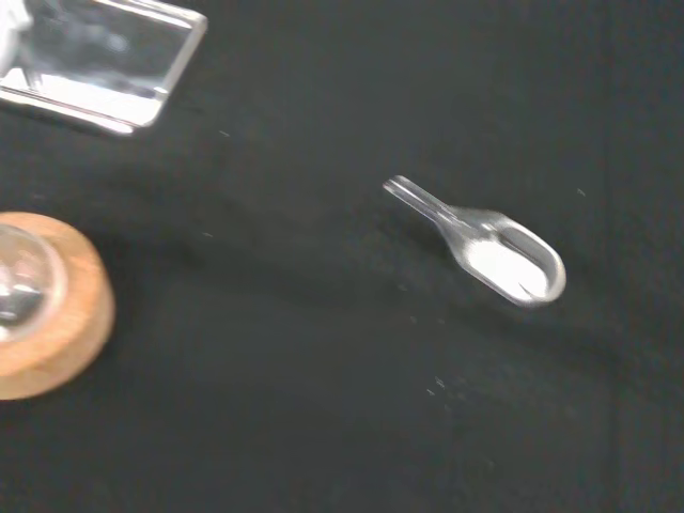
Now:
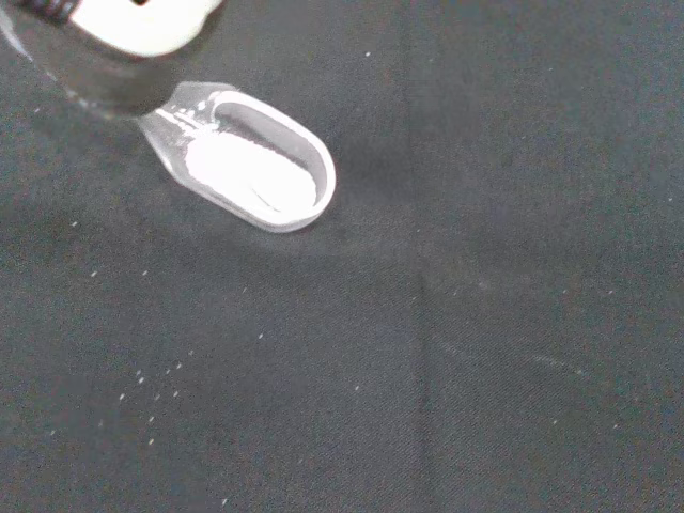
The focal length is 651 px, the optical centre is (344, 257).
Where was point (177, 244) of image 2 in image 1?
[460, 306]
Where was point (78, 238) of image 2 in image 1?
[405, 297]
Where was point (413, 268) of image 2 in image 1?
[610, 340]
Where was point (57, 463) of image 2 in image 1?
[399, 424]
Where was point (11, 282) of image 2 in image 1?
[371, 318]
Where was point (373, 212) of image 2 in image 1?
[583, 299]
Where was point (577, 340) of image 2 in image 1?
out of view
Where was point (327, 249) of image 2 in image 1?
[552, 321]
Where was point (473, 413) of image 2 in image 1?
[648, 440]
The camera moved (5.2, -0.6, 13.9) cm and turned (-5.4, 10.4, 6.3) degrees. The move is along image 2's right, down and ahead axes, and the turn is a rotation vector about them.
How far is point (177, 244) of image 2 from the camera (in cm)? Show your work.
In image 1: (460, 306)
Lens distortion: small
Without the rotation = (460, 306) rotated by (5.4, -10.4, -6.3) degrees = (342, 238)
Parallax in x = 342 - 177 = 165 px
Pixels from centre = 342 - 344 = -2 px
Depth = (focal length * move right - pixels from centre * move ahead) / parallax = (651 * 5.2 - (-2) * 13.9) / 165 = (3385.2 - (-27.8)) / 165 = 3413 / 165 = 20.7 cm
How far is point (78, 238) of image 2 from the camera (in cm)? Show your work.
In image 1: (405, 297)
Lens distortion: small
Without the rotation = (405, 297) rotated by (5.4, -10.4, -6.3) degrees = (287, 235)
Parallax in x = 287 - 78 = 209 px
Pixels from centre = 287 - 344 = -57 px
Depth = (focal length * move right - pixels from centre * move ahead) / parallax = (651 * 5.2 - (-57) * 13.9) / 209 = (3385.2 - (-792.3)) / 209 = 4177.5 / 209 = 20.0 cm
